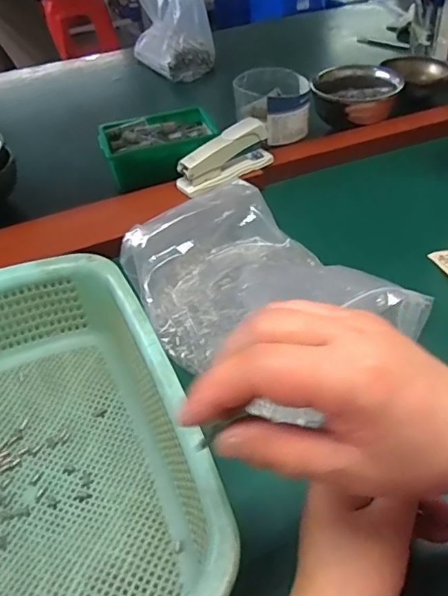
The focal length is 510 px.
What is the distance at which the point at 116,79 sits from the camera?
951mm

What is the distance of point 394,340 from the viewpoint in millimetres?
214

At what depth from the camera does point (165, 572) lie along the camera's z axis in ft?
1.021

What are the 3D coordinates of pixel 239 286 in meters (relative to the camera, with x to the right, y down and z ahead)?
(0.014, -0.010, 0.440)

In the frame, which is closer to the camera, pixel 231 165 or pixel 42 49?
pixel 231 165

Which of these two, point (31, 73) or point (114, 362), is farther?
point (31, 73)

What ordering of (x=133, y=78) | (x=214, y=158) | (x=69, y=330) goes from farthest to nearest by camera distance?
(x=133, y=78) > (x=214, y=158) > (x=69, y=330)

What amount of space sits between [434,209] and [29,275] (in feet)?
1.885

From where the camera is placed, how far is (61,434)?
39.4cm

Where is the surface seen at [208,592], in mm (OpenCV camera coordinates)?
(-7, 134, 237)

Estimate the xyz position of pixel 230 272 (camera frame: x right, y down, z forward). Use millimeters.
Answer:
(7, -23, 470)

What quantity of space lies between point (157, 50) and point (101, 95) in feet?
0.426

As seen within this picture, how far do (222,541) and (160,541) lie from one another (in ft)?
0.288

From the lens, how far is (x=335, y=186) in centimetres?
76.2

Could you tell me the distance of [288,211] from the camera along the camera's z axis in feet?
2.562

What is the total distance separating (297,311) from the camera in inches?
8.39

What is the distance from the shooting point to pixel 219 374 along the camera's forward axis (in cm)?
20.2

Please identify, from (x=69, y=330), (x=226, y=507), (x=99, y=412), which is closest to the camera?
(x=226, y=507)

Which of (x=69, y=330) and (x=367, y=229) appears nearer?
(x=69, y=330)

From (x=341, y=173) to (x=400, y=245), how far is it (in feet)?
0.477

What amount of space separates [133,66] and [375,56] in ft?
1.574

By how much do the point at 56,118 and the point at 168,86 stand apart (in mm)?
216

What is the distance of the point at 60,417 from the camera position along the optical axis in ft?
1.326
